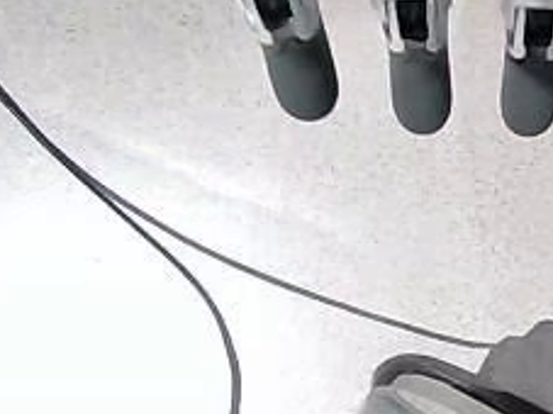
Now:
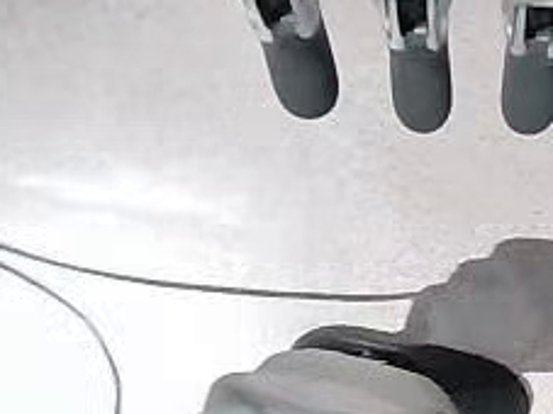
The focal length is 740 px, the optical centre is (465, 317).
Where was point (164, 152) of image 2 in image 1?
[299, 164]
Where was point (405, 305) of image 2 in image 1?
[486, 349]
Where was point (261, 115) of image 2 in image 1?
[393, 148]
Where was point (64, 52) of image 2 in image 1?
[233, 58]
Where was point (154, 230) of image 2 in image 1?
[274, 232]
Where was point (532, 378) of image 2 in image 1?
out of view
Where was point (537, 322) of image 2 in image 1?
out of view
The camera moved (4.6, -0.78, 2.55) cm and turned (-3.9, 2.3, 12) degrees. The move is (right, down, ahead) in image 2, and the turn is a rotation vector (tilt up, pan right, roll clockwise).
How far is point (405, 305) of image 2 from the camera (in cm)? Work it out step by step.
In image 1: (486, 349)
Lens distortion: small
Without the rotation = (486, 349) rotated by (3.9, -2.3, -12) degrees = (457, 297)
Parallax in x = 457 - 405 = 52 px
Pixels from centre = 457 - 465 = -8 px
Depth = (focal length · move right - pixels from centre · move ahead) / parallax = (740 · 4.6 - (-8) · 2.55) / 52 = (3404 - (-20.4)) / 52 = 3424.4 / 52 = 65.9 cm
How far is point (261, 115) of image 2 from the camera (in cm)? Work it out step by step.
In image 1: (393, 148)
Lens distortion: small
Without the rotation = (393, 148) rotated by (3.9, -2.3, -12) degrees = (322, 116)
Parallax in x = 322 - 261 = 61 px
Pixels from centre = 322 - 465 = -143 px
Depth = (focal length · move right - pixels from centre · move ahead) / parallax = (740 · 4.6 - (-143) · 2.55) / 61 = (3404 - (-364.65)) / 61 = 3768.65 / 61 = 61.8 cm
